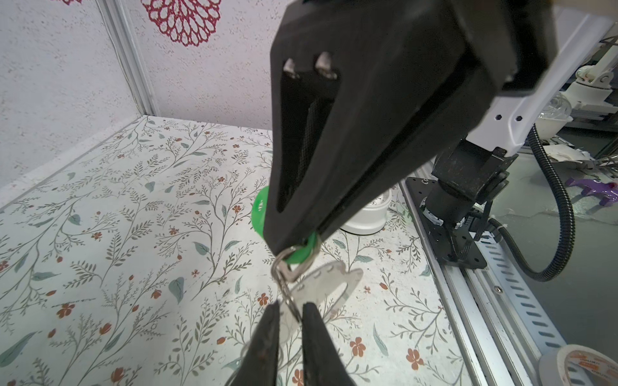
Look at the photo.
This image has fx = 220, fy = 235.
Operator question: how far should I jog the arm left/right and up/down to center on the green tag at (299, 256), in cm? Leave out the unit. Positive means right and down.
(0.4, -3.1)

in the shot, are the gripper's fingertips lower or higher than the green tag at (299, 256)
lower

